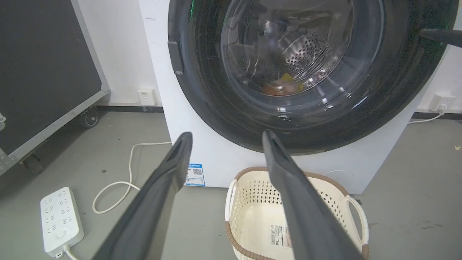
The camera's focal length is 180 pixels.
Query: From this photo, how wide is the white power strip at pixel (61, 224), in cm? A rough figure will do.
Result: around 11 centimeters
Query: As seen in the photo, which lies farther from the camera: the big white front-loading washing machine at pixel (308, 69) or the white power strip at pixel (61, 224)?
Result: the white power strip
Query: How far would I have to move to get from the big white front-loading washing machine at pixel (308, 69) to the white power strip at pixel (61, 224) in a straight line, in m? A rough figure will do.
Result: around 0.85 meters
